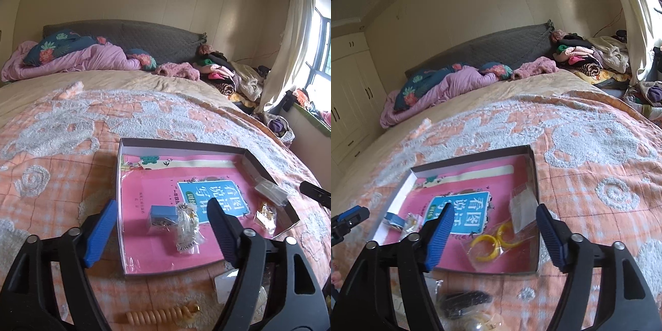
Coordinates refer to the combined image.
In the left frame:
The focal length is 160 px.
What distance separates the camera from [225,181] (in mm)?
293

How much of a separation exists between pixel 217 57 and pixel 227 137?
167.6cm

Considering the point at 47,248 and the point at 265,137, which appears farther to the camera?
the point at 265,137

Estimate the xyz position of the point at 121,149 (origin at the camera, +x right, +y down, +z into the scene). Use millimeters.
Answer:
(-79, -29, 271)

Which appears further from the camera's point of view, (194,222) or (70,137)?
(70,137)

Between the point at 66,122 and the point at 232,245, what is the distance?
429mm

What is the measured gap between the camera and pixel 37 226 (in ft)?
0.475

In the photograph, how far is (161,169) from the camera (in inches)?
11.26

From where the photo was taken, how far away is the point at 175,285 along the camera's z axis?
0.141m

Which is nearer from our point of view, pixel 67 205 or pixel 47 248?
pixel 47 248

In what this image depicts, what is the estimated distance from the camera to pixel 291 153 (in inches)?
20.02

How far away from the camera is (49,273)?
0.048 m

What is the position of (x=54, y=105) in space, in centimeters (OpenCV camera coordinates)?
(-36.9, -19.7, 39.8)

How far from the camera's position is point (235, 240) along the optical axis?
0.067 metres

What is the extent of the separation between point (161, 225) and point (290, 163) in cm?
53.6

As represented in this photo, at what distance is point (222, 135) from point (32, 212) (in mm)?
519

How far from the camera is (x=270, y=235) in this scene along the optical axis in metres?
0.198
